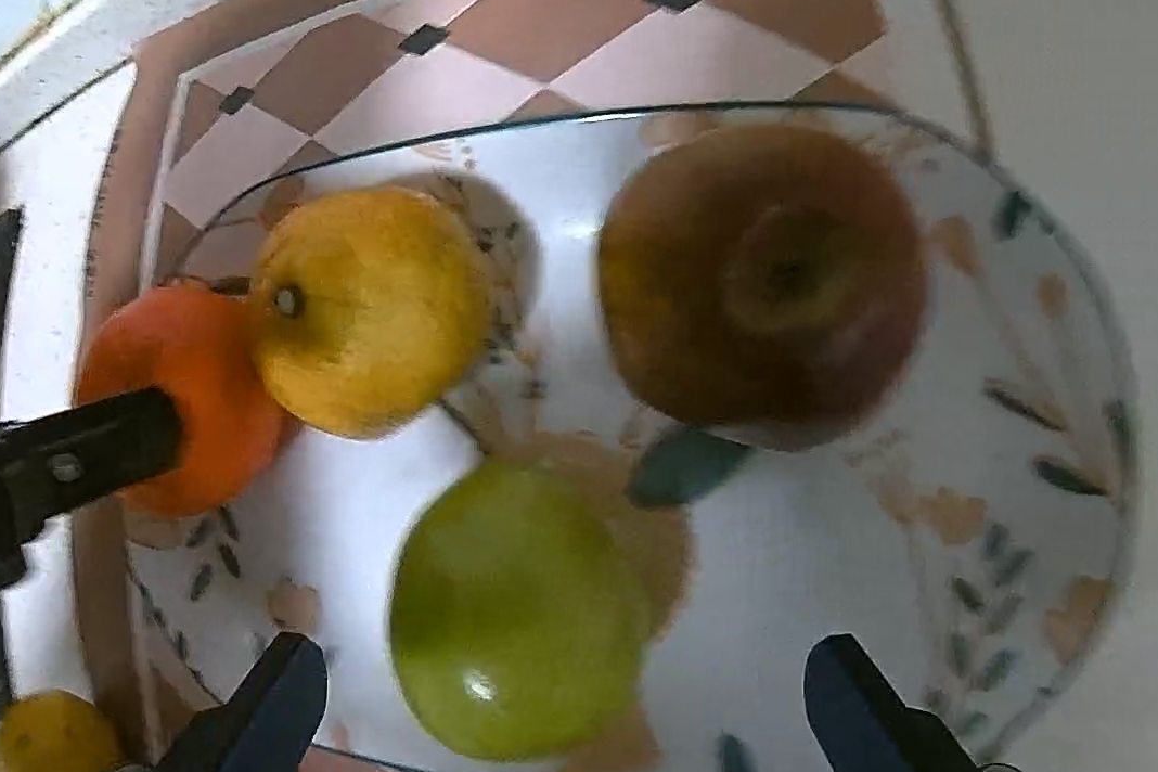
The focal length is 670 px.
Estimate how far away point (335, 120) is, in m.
0.20
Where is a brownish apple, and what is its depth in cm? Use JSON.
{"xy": [761, 286], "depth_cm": 9.9}
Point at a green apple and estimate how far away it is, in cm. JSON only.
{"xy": [512, 613], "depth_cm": 11.6}
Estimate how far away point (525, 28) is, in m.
0.18
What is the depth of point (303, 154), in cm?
19.9
